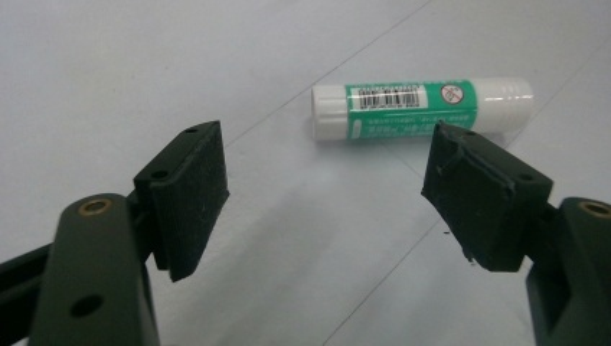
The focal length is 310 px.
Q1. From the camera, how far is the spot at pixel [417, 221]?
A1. ~0.137 m.

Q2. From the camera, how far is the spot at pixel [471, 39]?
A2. ~0.182 m.

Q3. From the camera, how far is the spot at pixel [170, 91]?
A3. ~0.166 m.

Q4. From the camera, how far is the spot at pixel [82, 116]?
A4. ~0.159 m.

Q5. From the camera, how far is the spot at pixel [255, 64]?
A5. ~0.174 m.

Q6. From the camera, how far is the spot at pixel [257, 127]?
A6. ~0.157 m.

